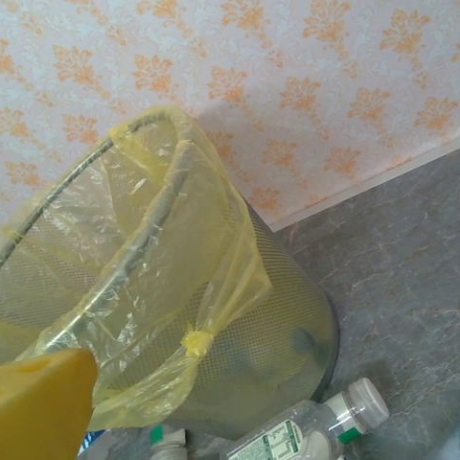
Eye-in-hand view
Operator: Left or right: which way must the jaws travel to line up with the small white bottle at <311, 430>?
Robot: The small white bottle at <311, 430> lies to the gripper's right.
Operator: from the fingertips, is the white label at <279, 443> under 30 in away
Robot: Yep
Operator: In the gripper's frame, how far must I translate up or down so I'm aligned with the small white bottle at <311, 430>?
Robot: The TCP, moving up or down in the gripper's own frame to center on the small white bottle at <311, 430>, needs to go 0.239 m down.
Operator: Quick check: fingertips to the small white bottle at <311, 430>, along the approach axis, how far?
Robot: Only counting the approach direction, the small white bottle at <311, 430> is forward of the fingertip plane by 0.152 m.
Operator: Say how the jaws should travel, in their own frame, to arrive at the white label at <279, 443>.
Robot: The fingertips will meet the white label at <279, 443> after a gripper-frame move of 0.005 m left, 0.249 m down and 0.147 m forward.
